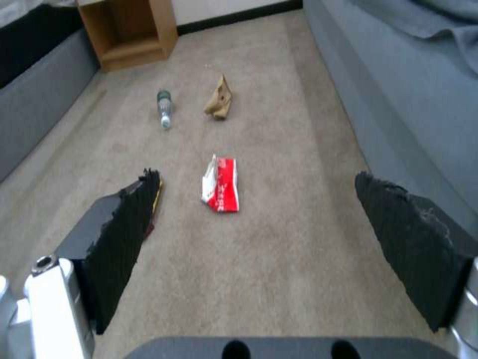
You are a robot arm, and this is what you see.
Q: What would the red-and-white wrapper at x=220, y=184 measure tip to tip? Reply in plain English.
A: 6.3 inches end to end.
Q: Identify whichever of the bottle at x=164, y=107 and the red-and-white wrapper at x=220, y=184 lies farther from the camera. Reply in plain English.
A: I'd go with the bottle.
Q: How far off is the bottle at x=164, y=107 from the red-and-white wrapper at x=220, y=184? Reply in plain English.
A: Looks like 17.0 inches.
